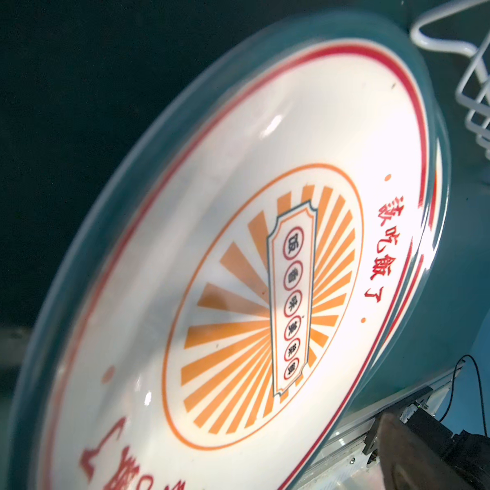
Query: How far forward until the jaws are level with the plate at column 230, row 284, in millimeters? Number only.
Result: 38
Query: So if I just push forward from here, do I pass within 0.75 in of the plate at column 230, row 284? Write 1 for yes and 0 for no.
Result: 0
